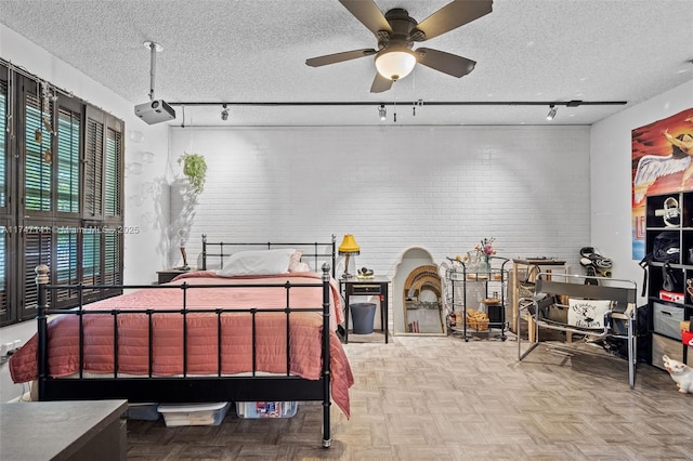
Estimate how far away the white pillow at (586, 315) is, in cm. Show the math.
Endpoints: (567, 310), (610, 310)
Actual span ≈ 39.0 cm
Span in pixels = 610 - 567 = 43 px
Focal length ≈ 430 px
Depth = focal length · actual span / span in pixels = 430 · 39.0 / 43 = 390.0 cm
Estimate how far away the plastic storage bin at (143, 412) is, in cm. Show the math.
Endpoints: (126, 413), (159, 413)
Actual span ≈ 22.5 cm
Span in pixels = 159 - 126 = 33 px
Depth = focal length · actual span / span in pixels = 430 · 22.5 / 33 = 293.2 cm
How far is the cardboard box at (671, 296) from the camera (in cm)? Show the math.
Endpoints: (659, 294), (684, 299)
Actual span ≈ 23.5 cm
Span in pixels = √((684 - 659)² + (299 - 294)²) = 25 px
Depth = focal length · actual span / span in pixels = 430 · 23.5 / 25 = 404.2 cm
